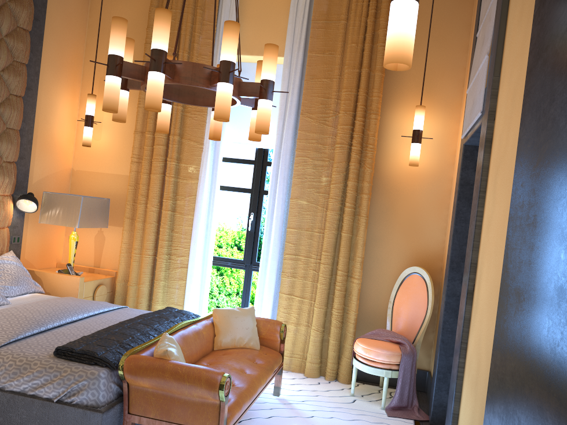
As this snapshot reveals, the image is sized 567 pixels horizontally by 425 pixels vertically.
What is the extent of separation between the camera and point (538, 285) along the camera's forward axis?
0.85 m

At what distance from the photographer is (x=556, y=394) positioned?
0.70 meters

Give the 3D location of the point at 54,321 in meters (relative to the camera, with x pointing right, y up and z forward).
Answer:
(-1.54, -0.74, 3.45)

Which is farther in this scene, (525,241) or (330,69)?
(330,69)

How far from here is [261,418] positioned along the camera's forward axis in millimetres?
3643

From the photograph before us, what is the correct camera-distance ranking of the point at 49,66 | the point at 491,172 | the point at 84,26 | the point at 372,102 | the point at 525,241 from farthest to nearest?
1. the point at 84,26
2. the point at 49,66
3. the point at 372,102
4. the point at 491,172
5. the point at 525,241

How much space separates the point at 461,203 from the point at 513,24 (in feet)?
5.06

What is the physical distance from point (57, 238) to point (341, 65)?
341cm

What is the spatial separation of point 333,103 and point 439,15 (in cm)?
126

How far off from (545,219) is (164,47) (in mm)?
2329

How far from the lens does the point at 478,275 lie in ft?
9.14

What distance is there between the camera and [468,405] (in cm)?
259

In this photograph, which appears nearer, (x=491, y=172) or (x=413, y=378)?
(x=491, y=172)

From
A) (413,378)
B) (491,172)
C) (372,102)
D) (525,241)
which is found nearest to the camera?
(525,241)

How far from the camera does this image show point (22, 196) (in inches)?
182

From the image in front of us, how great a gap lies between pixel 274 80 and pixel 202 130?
209 cm

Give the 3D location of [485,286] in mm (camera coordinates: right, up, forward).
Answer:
(1004, -371, 2544)

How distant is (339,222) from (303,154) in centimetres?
72

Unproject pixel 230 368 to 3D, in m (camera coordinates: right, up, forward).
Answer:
(-0.35, -1.05, 3.42)

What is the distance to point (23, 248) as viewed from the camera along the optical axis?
493cm

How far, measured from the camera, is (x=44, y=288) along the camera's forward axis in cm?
477

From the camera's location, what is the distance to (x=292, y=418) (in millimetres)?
3694

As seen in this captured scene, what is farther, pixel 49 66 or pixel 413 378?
pixel 49 66
